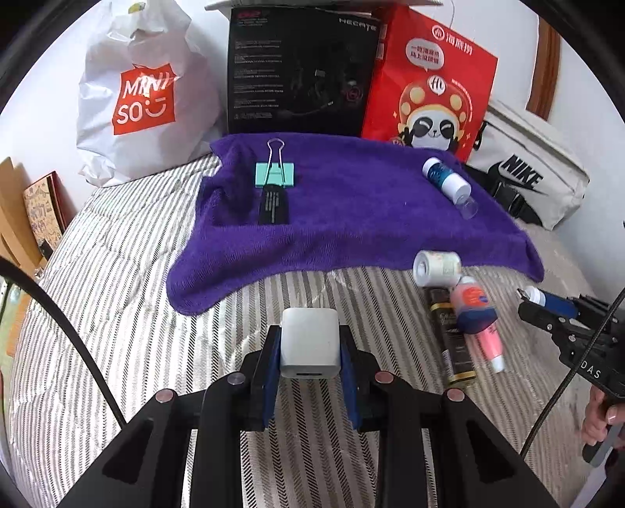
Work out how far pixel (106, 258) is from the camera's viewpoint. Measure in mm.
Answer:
Somewhere near 169 millimeters.
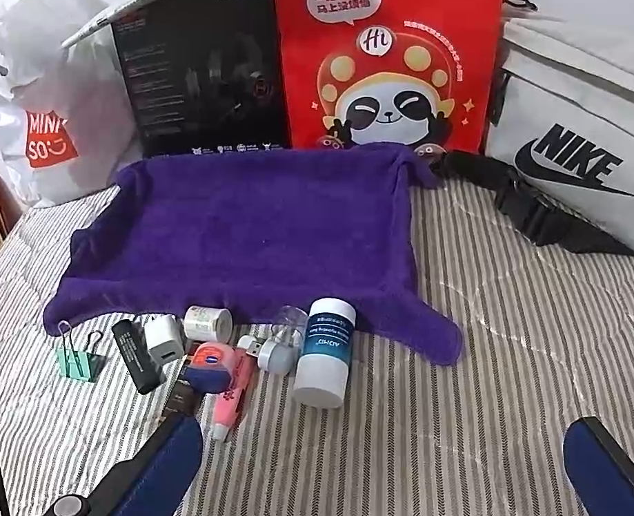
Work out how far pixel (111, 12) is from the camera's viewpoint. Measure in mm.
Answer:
Somewhere near 338 millimeters.
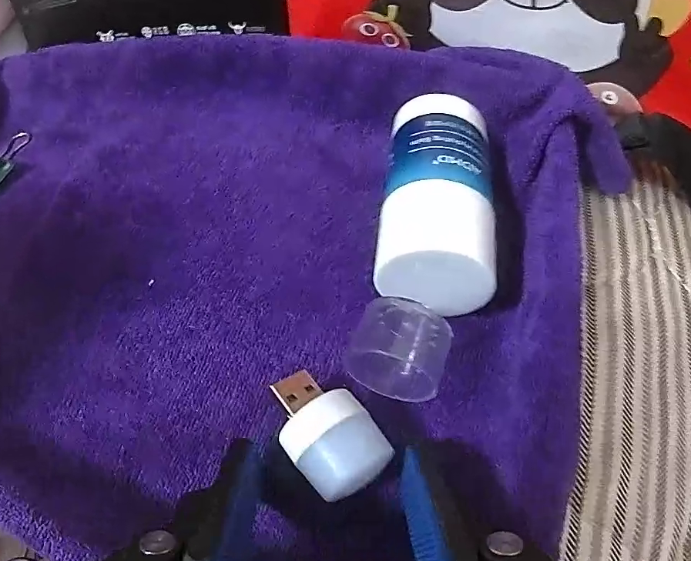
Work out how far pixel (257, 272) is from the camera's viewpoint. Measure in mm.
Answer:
Somewhere near 161 millimeters.
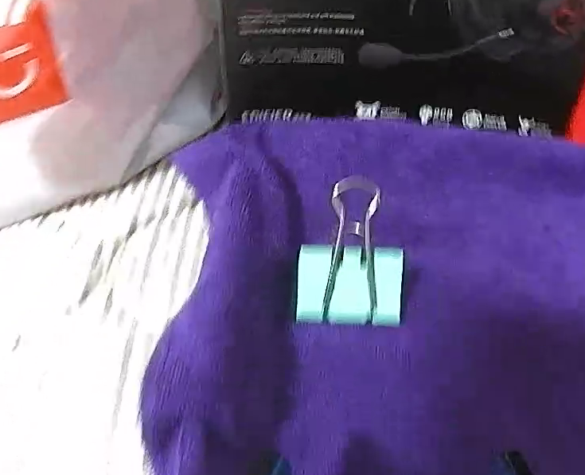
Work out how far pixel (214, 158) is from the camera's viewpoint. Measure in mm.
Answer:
Somewhere near 221 millimeters.
